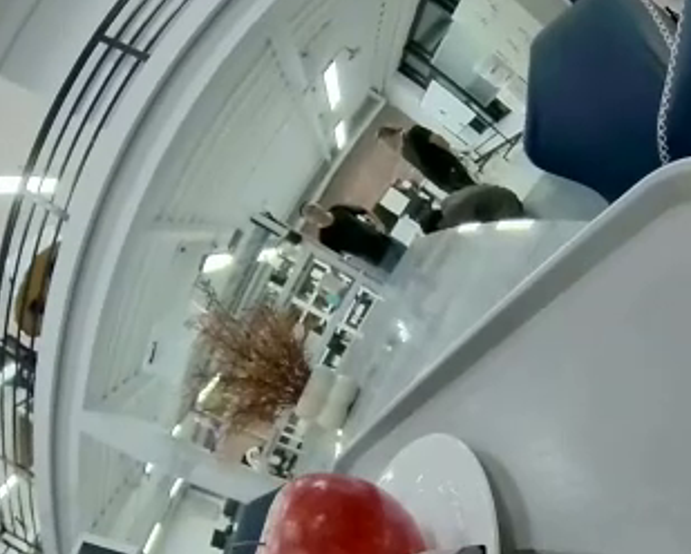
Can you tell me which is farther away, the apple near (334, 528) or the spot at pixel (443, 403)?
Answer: the spot at pixel (443, 403)
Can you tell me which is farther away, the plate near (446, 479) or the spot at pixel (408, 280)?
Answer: the spot at pixel (408, 280)
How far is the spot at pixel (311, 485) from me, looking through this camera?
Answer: 14.6 centimetres
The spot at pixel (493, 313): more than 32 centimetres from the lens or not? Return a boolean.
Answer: false
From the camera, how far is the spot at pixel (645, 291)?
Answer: 9.8 centimetres
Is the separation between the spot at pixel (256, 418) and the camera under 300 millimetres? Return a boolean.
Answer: false
